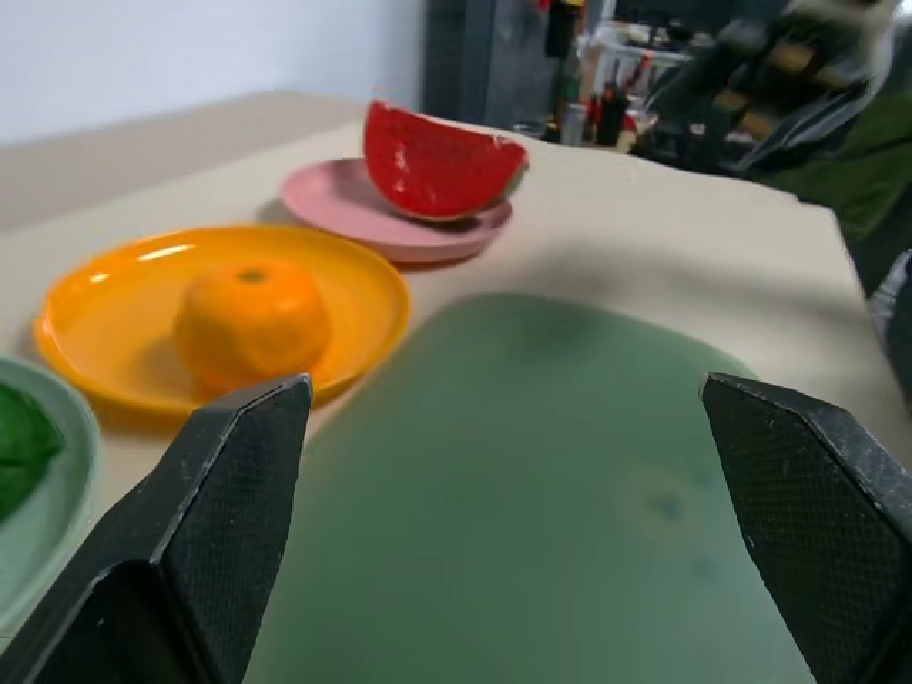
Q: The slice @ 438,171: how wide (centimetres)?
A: It's about 7.9 centimetres across.
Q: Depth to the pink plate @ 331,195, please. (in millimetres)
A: Roughly 493 millimetres from the viewpoint.
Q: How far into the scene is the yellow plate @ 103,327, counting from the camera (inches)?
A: Somewhere near 11.7 inches.
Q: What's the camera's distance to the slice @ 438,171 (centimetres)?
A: Roughly 46.4 centimetres.
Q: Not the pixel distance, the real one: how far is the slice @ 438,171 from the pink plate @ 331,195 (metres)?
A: approx 0.100 metres
